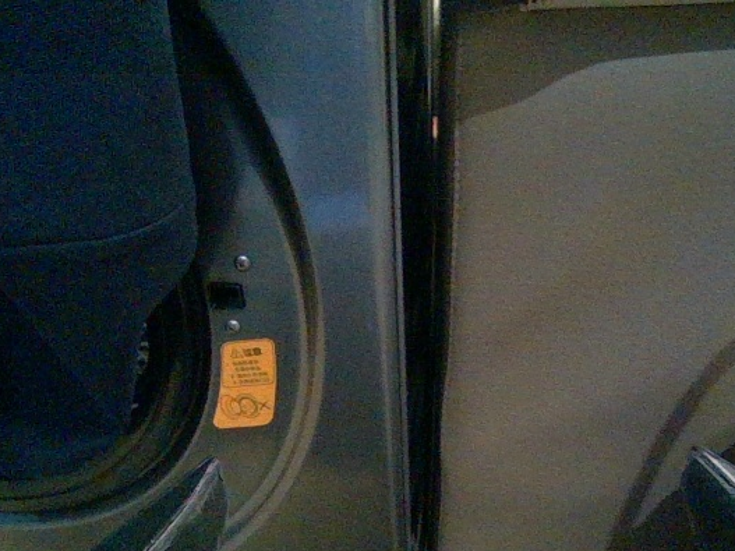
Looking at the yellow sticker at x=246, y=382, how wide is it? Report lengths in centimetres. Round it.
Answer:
3 cm
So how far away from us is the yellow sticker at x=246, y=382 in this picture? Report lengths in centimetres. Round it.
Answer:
32 cm
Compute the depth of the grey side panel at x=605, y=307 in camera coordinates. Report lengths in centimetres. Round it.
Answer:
30 cm
